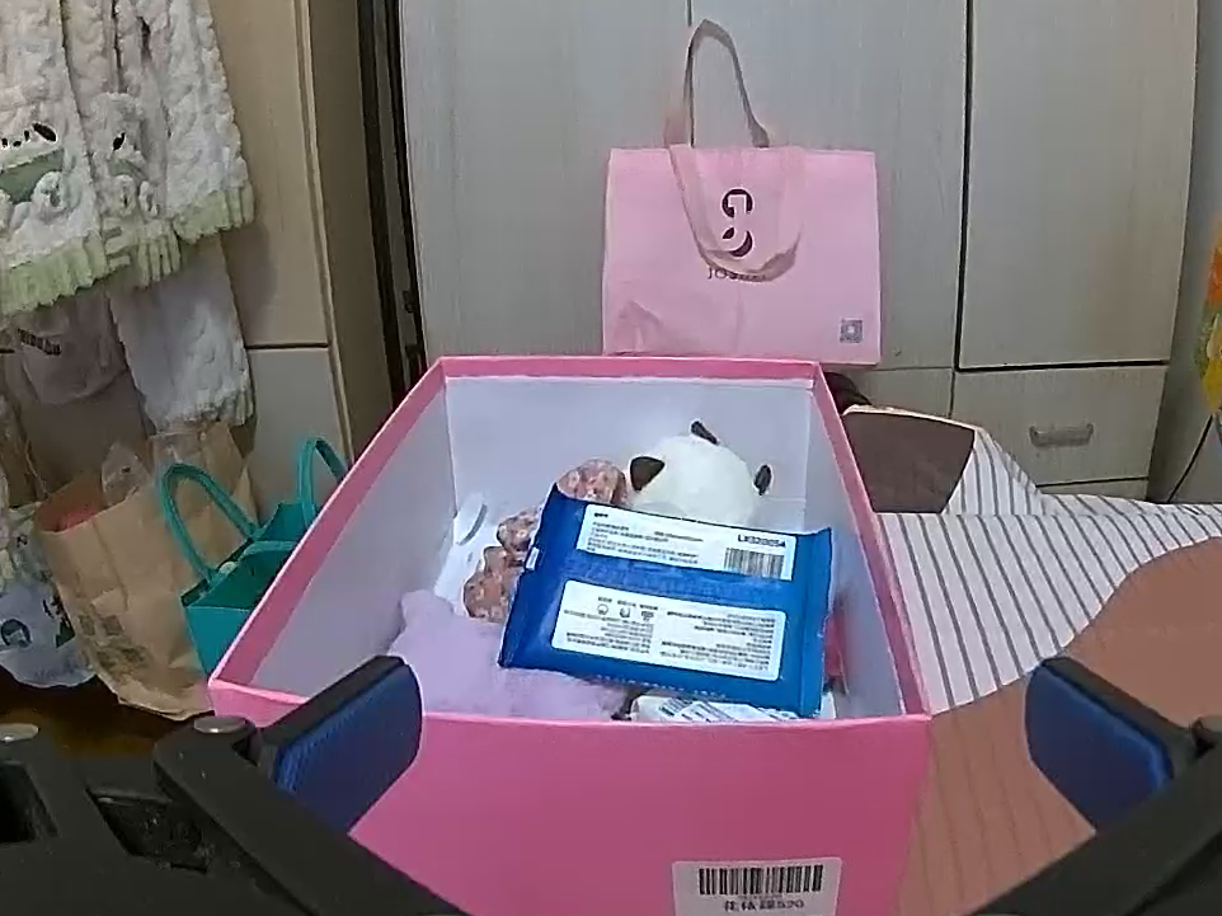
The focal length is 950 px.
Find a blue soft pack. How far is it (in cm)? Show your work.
Location: (705, 610)
Edge pixels: (522, 574), (823, 624)
Span in pixels = √((823 - 522)² + (624 - 574)²) = 305 px
Real span ≈ 12.5 cm
Distance = focal length × real span / span in pixels = 950 × 12.5 / 305 = 38.9 cm
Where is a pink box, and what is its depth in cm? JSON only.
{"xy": [522, 822], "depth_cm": 24.9}
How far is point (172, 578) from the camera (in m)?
1.047
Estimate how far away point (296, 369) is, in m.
1.298
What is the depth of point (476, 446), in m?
0.512
